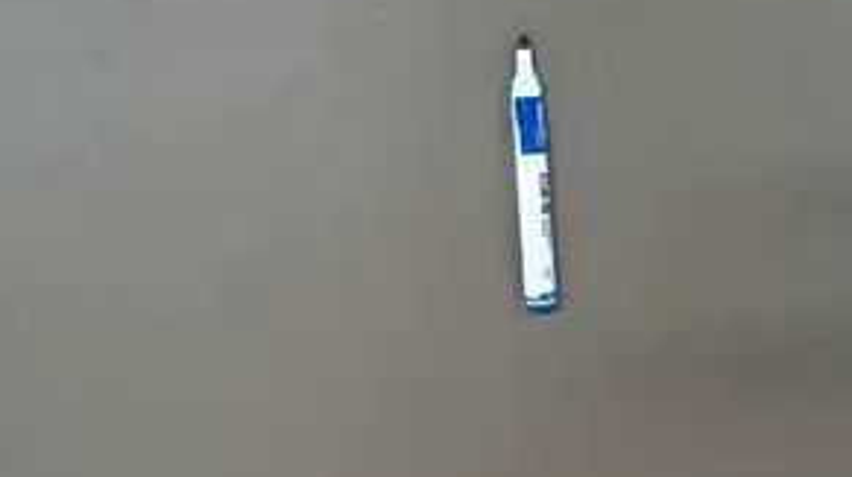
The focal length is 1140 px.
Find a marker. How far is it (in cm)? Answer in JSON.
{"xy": [537, 182], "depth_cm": 56.0}
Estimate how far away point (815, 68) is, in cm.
55.6
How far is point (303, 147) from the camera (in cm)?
57.3
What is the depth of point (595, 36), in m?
0.559
